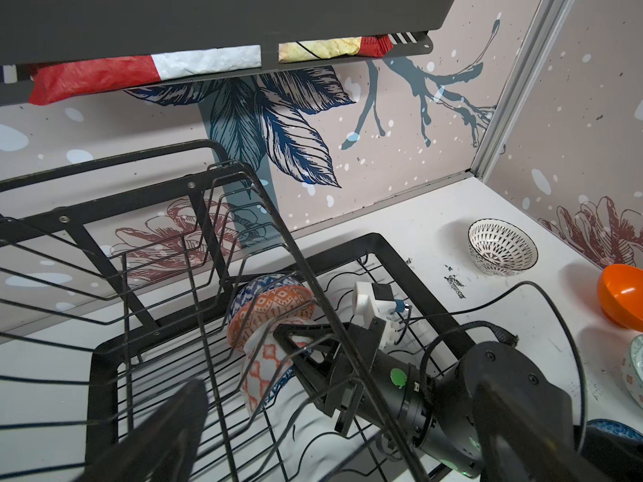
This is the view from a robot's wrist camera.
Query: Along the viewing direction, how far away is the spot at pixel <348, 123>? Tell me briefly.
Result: About 494 mm from the camera.
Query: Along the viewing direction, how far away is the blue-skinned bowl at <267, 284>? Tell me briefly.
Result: About 340 mm from the camera.
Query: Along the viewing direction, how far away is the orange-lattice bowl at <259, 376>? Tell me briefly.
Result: About 276 mm from the camera.
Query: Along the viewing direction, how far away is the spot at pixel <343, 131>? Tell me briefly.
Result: About 501 mm from the camera.
